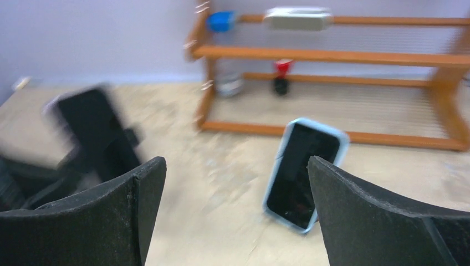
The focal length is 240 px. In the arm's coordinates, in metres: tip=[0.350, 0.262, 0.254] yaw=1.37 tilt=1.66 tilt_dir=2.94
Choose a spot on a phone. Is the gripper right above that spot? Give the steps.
Phone: at (310, 139)
Going straight down, the gripper lands: below the picture
Gap right in the picture ≈ 0.083 m
Gap up in the picture ≈ 0.116 m
Picture right, in the arm's axes = (cos(yaw), sin(yaw)) = (cos(1.37), sin(1.37)) = (0.199, 0.980)
Picture up, in the arm's axes = (-sin(yaw), cos(yaw)) = (-0.980, 0.199)
Move = gap right · picture right + gap up · picture up = 0.083 · (0.199, 0.980) + 0.116 · (-0.980, 0.199) = (-0.097, 0.104) m
Target = tip + move = (0.350, 0.262) + (-0.097, 0.104) = (0.253, 0.366) m
Distance to move = √((-0.097)² + 0.104²) = 0.142 m
Lined up (within 0.02 m)? 0.142 ≥ 0.02, so no
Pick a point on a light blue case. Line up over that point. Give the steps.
Light blue case: at (306, 122)
Going straight down, the gripper lands: below the picture
Gap right in the picture ≈ 0.079 m
Gap up in the picture ≈ 0.133 m
Picture right, in the arm's axes = (cos(yaw), sin(yaw)) = (cos(1.37), sin(1.37)) = (0.199, 0.980)
Picture up, in the arm's axes = (-sin(yaw), cos(yaw)) = (-0.980, 0.199)
Move = gap right · picture right + gap up · picture up = 0.079 · (0.199, 0.980) + 0.133 · (-0.980, 0.199) = (-0.115, 0.104) m
Target = tip + move = (0.350, 0.262) + (-0.115, 0.104) = (0.235, 0.366) m
Distance to move = √((-0.115)² + 0.104²) = 0.155 m
Already lined up (within 0.02 m)? 0.155 ≥ 0.02, so no
